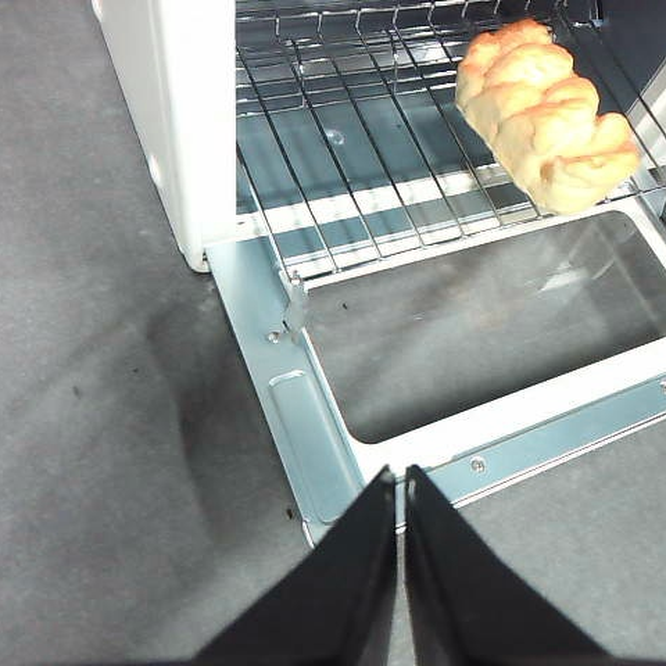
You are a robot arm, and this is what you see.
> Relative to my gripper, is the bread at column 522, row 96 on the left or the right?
Looks like right.
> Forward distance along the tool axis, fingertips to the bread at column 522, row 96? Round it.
Close to 23 cm.
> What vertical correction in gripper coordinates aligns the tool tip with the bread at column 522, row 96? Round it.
Shift 7 cm up.
